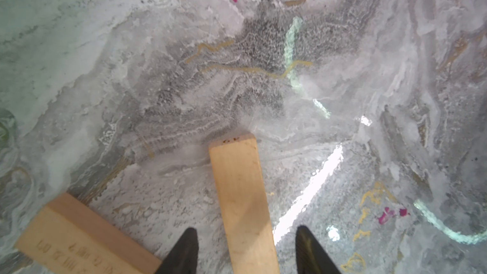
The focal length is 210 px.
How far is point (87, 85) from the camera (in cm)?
11.1
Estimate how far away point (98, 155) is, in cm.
11.4
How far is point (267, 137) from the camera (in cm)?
12.3
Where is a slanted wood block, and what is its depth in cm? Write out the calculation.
Position in the image: (233, 154)
Opposite edges: (222, 217), (268, 208)
Size in the image = √((268 − 222)² + (217 − 208)²) = 47 px
True size ≈ 2.4 cm
Distance from the camera = focal length × true size ÷ size in the image = 210 × 2.4 ÷ 47 = 10.7 cm
